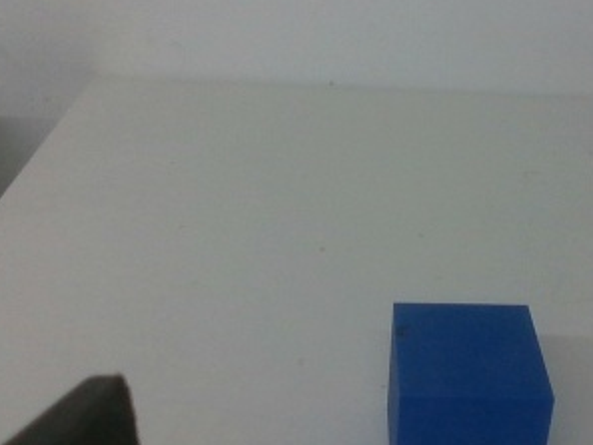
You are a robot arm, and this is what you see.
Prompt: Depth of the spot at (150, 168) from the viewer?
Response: 0.543m

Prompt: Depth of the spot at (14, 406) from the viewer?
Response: 0.369m

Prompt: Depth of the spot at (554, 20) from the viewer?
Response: 0.597m

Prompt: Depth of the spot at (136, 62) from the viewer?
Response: 0.656m

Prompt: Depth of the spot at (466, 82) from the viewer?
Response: 0.629m

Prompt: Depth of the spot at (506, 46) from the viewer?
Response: 0.611m

